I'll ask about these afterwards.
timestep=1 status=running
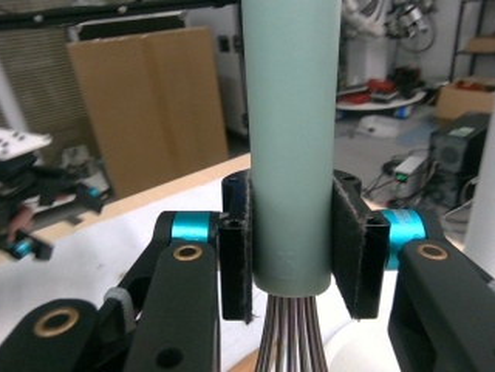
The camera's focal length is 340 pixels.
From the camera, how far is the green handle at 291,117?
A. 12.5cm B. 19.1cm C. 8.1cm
C
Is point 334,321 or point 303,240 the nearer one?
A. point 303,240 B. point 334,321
A
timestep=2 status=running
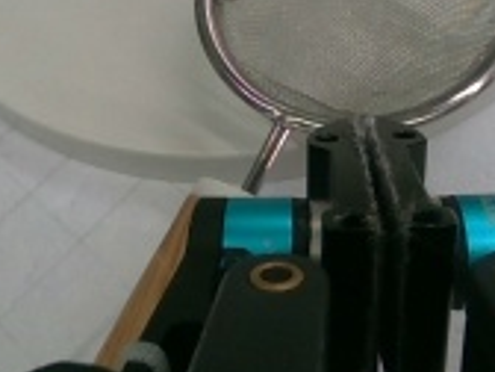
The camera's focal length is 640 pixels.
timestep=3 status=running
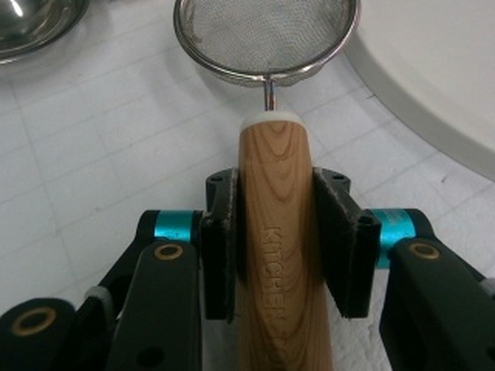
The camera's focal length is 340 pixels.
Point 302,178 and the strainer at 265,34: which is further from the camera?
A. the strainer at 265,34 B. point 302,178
A
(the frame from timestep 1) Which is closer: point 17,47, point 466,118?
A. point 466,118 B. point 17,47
A
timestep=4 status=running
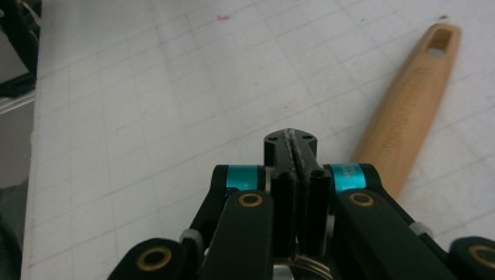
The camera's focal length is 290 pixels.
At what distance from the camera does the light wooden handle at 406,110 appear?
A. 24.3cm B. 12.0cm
B
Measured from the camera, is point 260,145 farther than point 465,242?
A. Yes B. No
A
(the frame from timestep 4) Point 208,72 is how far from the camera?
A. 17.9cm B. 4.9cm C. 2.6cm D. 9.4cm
A
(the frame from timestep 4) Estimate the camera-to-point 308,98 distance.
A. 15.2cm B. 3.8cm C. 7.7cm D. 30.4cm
A
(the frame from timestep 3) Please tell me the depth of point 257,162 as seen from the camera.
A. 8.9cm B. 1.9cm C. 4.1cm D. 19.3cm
A
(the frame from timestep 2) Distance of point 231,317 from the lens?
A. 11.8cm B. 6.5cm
B
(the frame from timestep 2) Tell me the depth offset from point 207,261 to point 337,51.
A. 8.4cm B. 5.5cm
B
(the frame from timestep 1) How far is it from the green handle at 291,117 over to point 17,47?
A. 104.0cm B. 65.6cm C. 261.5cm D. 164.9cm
C
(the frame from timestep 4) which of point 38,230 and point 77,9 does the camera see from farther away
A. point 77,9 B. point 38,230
A
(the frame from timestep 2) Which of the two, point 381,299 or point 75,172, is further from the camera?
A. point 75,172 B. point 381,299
A
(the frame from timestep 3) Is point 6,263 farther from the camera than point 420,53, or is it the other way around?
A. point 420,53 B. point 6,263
A
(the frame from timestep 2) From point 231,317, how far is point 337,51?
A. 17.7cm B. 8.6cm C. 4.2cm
B
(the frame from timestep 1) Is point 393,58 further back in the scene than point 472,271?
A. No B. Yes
B
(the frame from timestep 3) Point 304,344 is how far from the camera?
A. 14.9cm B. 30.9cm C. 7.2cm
C
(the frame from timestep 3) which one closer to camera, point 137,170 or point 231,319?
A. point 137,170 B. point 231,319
B
